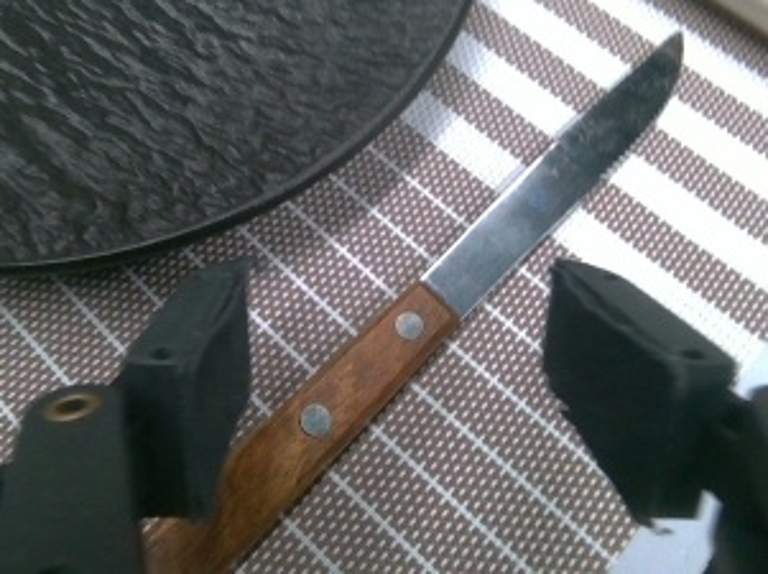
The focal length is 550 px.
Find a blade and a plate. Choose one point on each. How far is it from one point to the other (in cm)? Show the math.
Blade: pixel (521, 218), depth ≈ 13.2 cm
Plate: pixel (62, 113), depth ≈ 12.8 cm
Gap in the image plane ≈ 11.1 cm
Depth gap = 13.2 − 12.8 = 0.4 cm
Total distance = √(gap in the image plane² + depth gap²) = √(11.1² + 0.4²) = 11.1 cm
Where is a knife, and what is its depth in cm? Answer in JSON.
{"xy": [292, 447], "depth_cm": 11.1}
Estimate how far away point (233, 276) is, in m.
0.097
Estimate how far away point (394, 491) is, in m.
0.113
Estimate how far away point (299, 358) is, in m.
0.122
